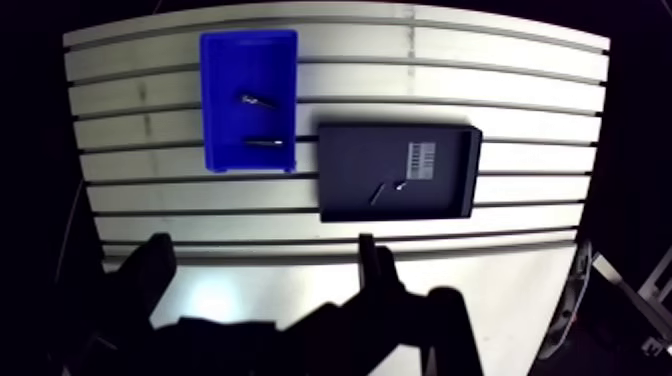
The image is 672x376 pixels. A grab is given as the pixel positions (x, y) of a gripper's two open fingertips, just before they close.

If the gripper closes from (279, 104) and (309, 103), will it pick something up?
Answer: Yes

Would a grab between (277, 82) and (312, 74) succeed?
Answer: Yes

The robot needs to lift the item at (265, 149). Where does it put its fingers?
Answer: [[275, 99], [312, 96]]

